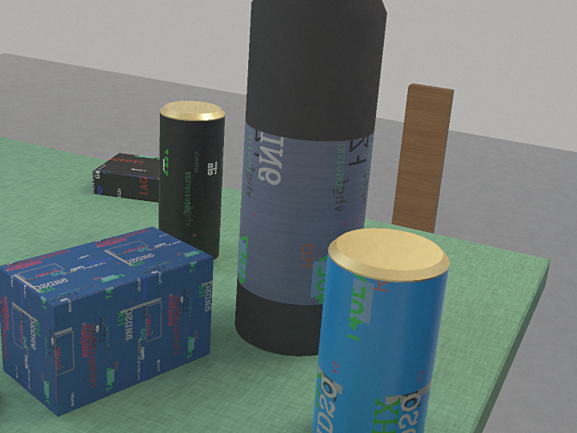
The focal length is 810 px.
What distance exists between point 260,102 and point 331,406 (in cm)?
19.5

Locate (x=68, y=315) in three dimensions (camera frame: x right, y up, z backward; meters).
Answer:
(-0.125, -0.056, -0.465)

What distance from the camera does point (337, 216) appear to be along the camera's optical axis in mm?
536

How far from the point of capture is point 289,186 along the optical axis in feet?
1.72

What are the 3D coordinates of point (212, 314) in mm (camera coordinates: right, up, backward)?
(-57, -74, -616)

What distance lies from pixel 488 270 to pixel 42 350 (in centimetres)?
41.3

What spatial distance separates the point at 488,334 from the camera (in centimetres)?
61.6

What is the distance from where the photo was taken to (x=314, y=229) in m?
0.53

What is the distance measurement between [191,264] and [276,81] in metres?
0.13

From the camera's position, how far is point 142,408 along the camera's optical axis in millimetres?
496

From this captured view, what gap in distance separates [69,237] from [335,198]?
1.015ft

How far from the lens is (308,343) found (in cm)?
56.4

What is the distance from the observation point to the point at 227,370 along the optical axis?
1.781ft

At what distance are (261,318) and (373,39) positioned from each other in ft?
0.67

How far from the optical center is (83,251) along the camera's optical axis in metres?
0.53

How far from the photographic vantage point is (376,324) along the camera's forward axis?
0.42 meters

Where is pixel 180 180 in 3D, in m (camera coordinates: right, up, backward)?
(-0.087, 0.029, -0.661)
